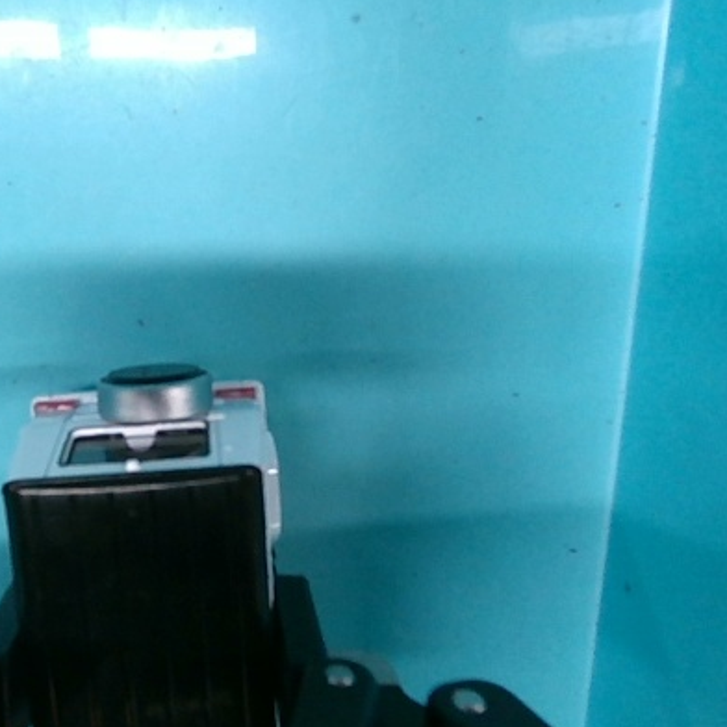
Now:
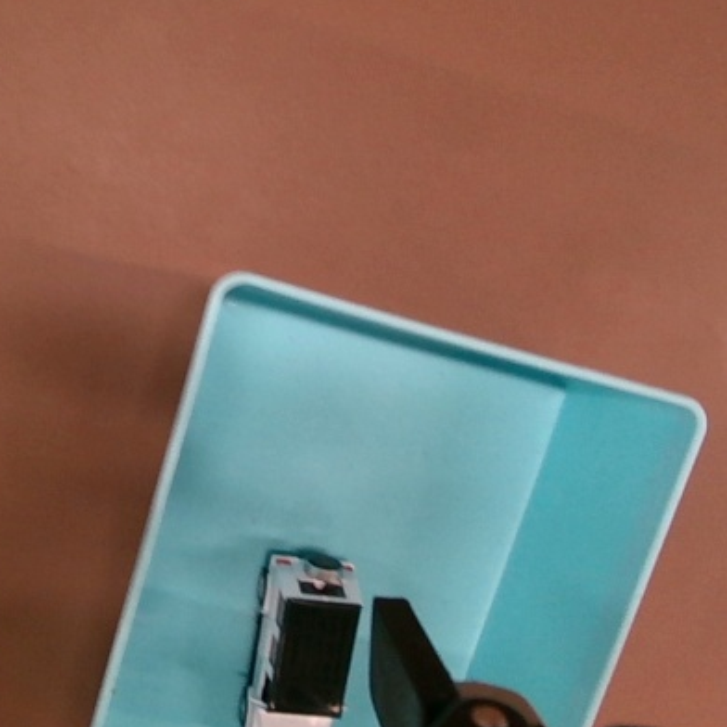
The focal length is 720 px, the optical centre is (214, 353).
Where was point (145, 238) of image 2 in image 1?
out of view
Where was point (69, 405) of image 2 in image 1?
out of view
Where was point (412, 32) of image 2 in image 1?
out of view
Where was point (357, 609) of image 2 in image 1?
[232, 473]
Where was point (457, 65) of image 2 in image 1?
out of view
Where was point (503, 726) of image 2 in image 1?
on the gripper
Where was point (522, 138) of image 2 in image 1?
out of view
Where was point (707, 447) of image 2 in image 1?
out of view
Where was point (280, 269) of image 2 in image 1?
out of view
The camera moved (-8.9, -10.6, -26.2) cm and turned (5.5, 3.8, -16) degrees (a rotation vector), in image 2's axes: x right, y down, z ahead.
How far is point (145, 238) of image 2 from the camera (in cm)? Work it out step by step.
Same point in image 1: out of view, so can't triangulate
Estimated depth: about 39.9 cm
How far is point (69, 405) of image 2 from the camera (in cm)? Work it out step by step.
Same point in image 1: out of view, so can't triangulate
Estimated depth: about 41.0 cm
